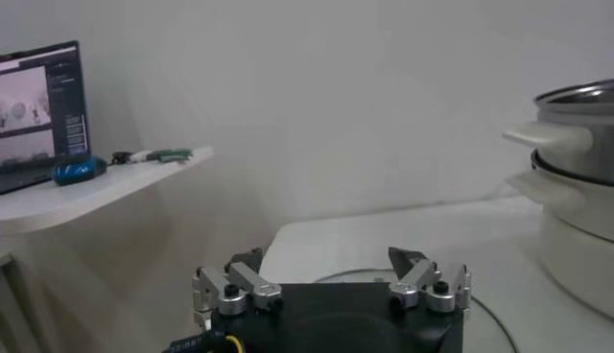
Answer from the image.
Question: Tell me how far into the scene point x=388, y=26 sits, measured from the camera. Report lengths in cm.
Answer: Its depth is about 60.0 cm.

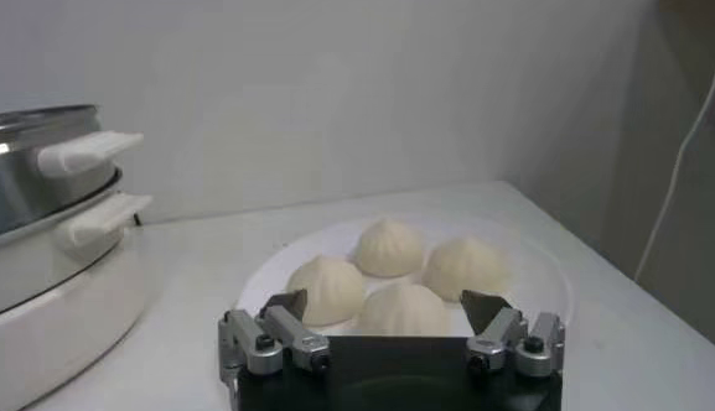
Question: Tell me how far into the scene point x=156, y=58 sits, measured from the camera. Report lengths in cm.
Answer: Its depth is about 61.8 cm.

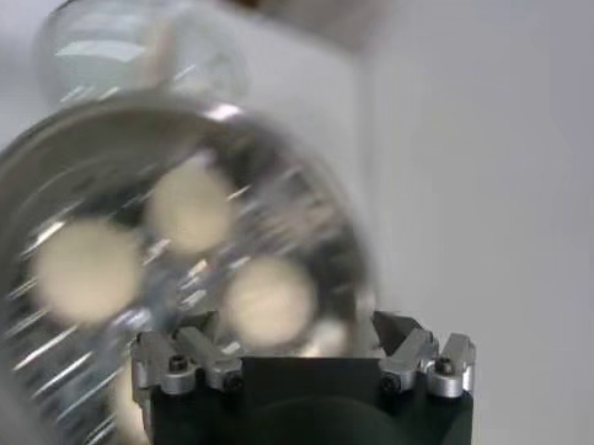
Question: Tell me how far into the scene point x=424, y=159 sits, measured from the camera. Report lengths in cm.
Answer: Its depth is about 57.4 cm.

